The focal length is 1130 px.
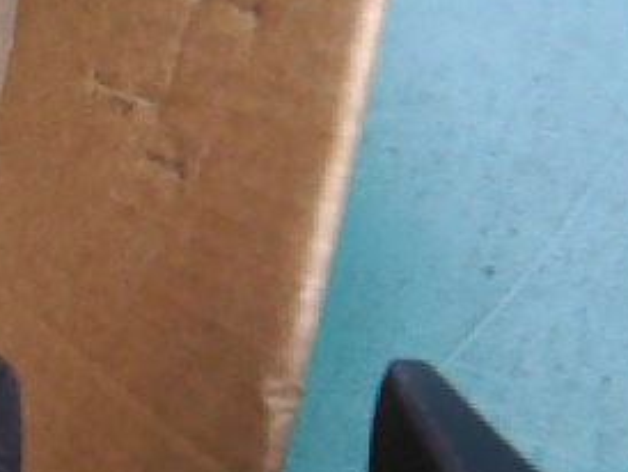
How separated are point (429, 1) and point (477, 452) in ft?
0.45

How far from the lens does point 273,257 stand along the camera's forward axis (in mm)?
128

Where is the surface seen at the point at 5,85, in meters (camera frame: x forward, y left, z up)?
(0.211, 0.059, 0.029)

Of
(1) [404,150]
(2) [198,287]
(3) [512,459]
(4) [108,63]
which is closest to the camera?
(3) [512,459]

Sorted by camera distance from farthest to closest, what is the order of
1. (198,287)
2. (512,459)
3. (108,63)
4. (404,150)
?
(404,150) > (108,63) > (198,287) > (512,459)

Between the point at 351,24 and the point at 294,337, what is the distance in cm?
3.5

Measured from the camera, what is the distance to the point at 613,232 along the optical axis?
23.2 centimetres

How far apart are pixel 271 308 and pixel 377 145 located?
4.12 inches

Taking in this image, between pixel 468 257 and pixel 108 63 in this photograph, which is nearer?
pixel 108 63

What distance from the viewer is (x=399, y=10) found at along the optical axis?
22.3 cm

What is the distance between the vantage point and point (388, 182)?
22.9 cm

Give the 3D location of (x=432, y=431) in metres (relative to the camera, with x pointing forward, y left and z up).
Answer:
(0.104, -0.010, -0.017)

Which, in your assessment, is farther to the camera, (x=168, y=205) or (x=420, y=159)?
(x=420, y=159)

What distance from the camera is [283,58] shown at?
0.424 feet

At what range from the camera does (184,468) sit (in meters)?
0.14

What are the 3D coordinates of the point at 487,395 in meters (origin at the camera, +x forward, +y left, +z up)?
(0.236, -0.034, -0.031)

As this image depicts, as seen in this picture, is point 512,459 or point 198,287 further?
point 198,287

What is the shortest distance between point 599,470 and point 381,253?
6.1cm

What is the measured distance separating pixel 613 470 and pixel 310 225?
0.14m

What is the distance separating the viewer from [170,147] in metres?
0.15

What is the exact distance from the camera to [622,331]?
23.5 centimetres

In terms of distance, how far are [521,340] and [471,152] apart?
0.04 meters

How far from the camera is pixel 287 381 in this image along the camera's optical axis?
4.98 inches
